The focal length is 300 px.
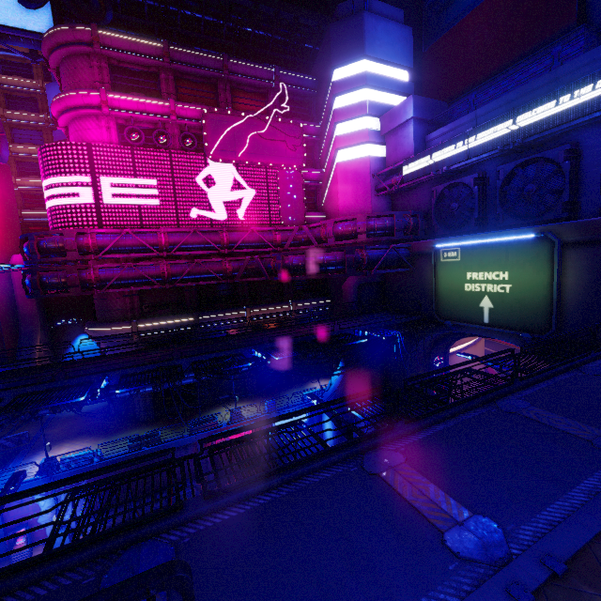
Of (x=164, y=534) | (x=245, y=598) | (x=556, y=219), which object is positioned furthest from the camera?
(x=556, y=219)

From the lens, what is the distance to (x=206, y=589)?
443 cm

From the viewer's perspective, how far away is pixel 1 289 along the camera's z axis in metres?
29.5

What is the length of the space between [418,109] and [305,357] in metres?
22.7

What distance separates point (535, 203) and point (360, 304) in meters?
14.4

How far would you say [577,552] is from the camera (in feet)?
14.7

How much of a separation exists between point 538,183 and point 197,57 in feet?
94.7

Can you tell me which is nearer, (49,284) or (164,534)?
(164,534)

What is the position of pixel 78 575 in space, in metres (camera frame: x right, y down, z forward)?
(-3.53, 4.37, 4.78)

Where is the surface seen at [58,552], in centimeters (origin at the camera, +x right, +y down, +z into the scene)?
(-400, 418, 498)

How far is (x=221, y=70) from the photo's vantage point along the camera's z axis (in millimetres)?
27922

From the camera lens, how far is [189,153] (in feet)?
85.9

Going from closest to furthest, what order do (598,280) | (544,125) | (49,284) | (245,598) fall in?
(245,598) → (598,280) → (544,125) → (49,284)

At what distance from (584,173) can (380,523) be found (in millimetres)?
21600

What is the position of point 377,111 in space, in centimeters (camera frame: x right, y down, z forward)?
(737, -1823, 2895)

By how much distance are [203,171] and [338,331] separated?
61.3ft

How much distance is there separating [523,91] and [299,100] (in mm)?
20968

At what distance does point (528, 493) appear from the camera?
18.9 ft

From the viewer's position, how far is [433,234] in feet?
82.9

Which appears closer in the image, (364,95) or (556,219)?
(556,219)

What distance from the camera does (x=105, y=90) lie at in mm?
23875

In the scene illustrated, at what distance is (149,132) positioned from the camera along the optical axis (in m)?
26.6

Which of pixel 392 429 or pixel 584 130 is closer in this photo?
pixel 392 429
